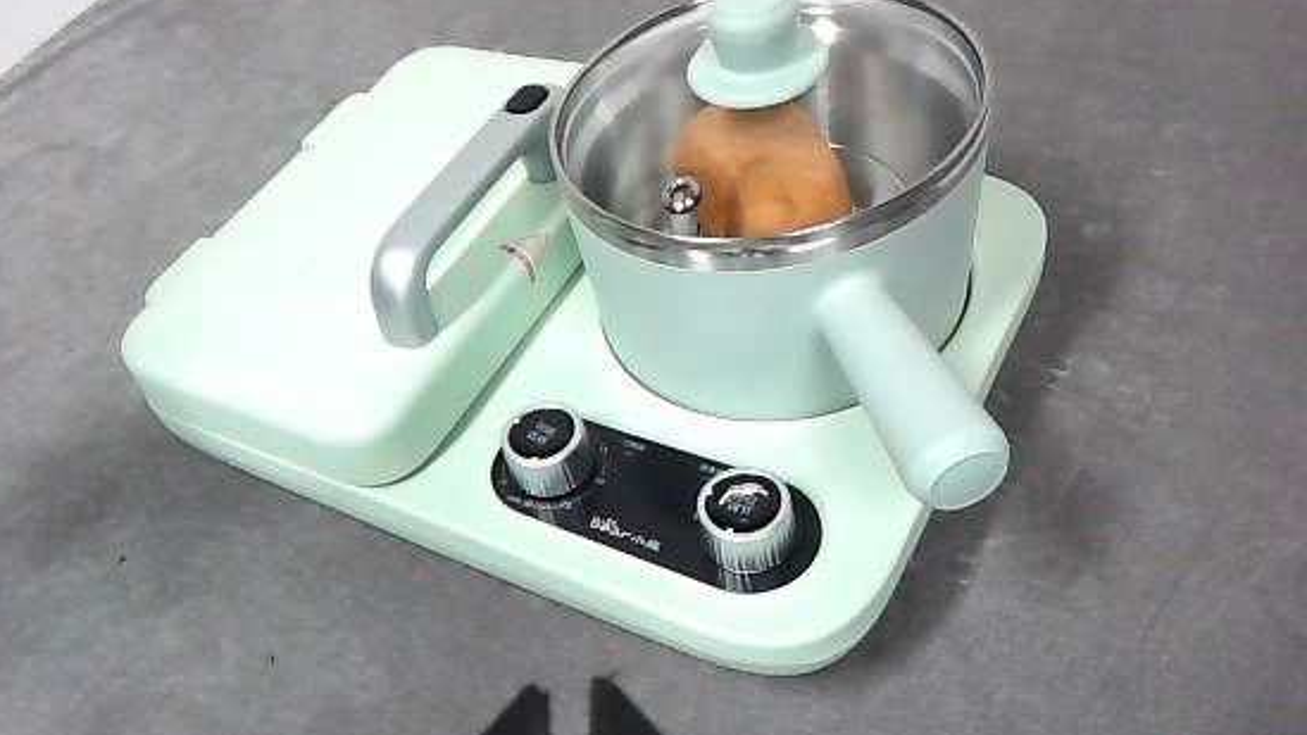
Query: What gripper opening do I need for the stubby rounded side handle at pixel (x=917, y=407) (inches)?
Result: 1.1 in.
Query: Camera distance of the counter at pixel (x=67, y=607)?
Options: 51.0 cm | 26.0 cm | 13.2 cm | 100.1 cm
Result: 51.0 cm
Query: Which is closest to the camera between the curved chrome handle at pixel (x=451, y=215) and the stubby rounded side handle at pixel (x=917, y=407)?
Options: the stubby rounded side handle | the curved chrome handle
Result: the stubby rounded side handle
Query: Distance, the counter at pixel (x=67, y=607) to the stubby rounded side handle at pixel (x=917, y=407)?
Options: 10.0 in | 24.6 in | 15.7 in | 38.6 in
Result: 15.7 in
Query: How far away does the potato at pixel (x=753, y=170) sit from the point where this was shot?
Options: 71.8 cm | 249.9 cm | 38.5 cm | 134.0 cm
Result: 38.5 cm
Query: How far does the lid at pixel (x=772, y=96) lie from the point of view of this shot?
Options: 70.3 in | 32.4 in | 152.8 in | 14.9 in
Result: 14.9 in
